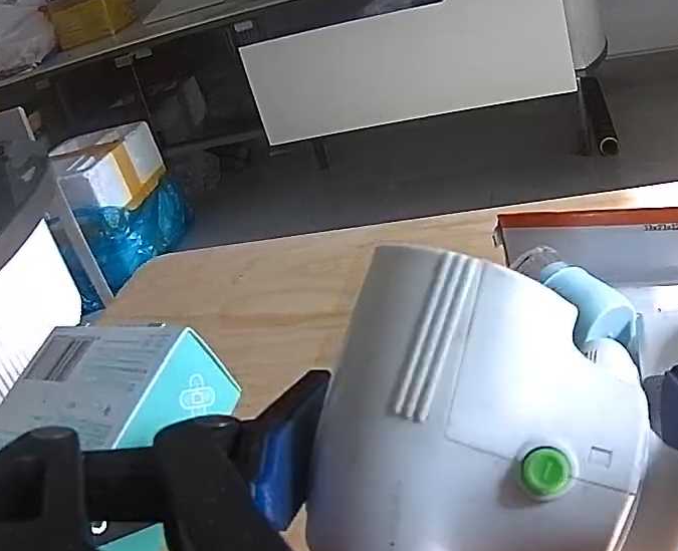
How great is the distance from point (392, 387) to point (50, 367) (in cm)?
17.3

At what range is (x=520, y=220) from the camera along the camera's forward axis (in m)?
0.44

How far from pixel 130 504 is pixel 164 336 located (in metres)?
0.14

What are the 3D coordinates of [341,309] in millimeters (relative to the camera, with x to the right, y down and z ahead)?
(1, 23, 504)

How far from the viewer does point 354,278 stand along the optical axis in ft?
1.75

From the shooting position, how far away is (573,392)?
104 mm

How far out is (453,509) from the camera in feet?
0.33

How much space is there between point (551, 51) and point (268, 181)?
0.75 m

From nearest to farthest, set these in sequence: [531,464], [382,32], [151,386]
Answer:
1. [531,464]
2. [151,386]
3. [382,32]

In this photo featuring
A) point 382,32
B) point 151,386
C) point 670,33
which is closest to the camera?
point 151,386

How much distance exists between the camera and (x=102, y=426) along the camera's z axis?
20.7 cm

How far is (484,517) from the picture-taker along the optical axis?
0.10 m

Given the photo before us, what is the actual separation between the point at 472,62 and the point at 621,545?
1.20 m

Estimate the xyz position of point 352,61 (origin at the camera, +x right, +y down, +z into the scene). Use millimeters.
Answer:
(16, -367, 1263)

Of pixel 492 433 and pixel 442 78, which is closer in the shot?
pixel 492 433

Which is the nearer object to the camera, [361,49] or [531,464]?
[531,464]

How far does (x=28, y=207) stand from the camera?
762 mm

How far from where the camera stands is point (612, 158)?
134.7 centimetres

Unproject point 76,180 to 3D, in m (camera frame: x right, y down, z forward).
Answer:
(-0.507, -0.169, 1.371)

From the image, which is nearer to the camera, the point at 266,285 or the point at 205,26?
the point at 266,285

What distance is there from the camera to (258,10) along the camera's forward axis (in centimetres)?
137.9

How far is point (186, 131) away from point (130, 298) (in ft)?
3.43

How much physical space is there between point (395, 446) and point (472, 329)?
0.02 metres
